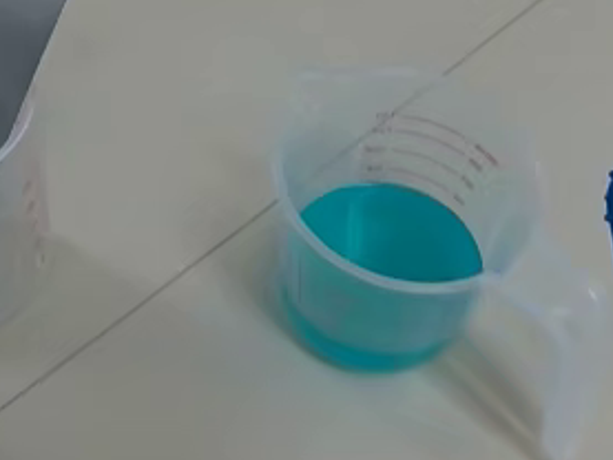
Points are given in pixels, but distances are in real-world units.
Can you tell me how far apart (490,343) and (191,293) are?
12.2 cm

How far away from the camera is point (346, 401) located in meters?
0.333

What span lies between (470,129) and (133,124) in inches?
6.65

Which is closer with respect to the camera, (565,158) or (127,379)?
(127,379)

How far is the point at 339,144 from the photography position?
1.075ft

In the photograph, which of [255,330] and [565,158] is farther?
[565,158]

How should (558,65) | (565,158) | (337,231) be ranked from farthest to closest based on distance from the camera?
(558,65)
(565,158)
(337,231)

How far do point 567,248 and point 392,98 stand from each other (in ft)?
0.380

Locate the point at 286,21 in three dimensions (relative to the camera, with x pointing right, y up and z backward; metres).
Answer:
(-0.010, 0.111, -0.455)

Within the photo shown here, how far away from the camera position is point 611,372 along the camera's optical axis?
1.128 ft

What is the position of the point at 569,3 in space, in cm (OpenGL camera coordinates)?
(14.7, 12.7, -47.2)

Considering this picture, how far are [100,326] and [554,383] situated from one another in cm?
17.6

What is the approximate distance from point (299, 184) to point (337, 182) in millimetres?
16

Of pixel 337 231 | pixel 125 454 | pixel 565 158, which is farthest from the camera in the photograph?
pixel 565 158

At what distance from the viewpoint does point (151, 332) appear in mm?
346

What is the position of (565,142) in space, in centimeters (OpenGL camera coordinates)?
(12.5, 4.2, -41.3)

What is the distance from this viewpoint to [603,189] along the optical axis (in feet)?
1.303

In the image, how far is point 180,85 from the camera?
1.395 feet

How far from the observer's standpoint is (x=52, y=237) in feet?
1.219

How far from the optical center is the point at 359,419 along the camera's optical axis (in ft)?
1.080

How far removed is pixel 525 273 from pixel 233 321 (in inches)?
4.88

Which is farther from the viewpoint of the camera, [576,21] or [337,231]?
[576,21]

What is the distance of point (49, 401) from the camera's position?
1.076 ft
